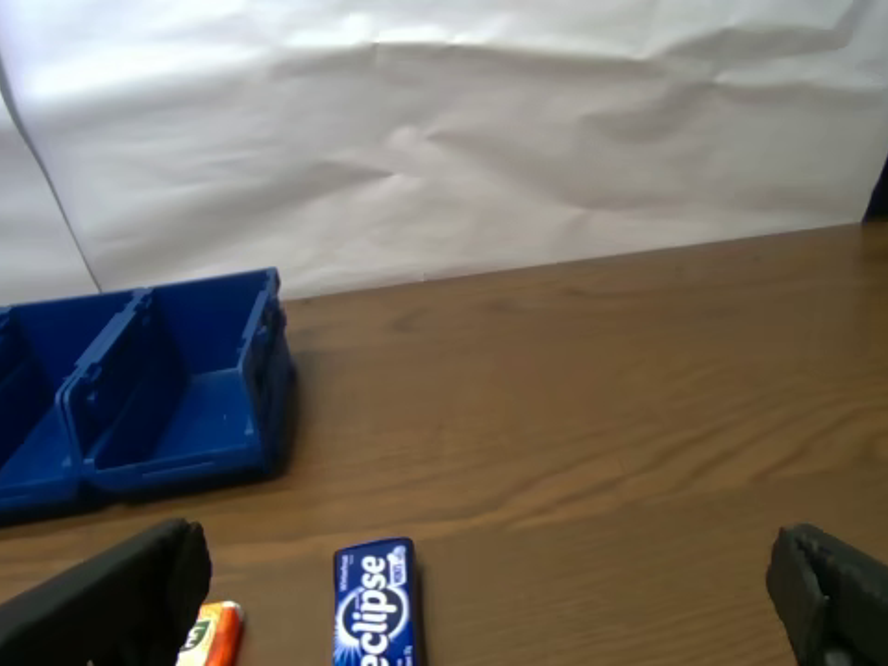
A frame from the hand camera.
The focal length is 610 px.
What's the spacing between the jaw tips and the blue tray at (110, 391)? Roughly is fine.
36 cm
How far in front of the tool tip does the blue pack at (376, 594) sit along the approach axis, ignoring sideways offset? Roughly is fine.
11 cm
in my own camera frame should I move up or down so I'm pointing straight at the blue pack at (376, 594)
down
Does aligning the hand with the blue pack at (376, 594) involve moving right? Yes or no?
no
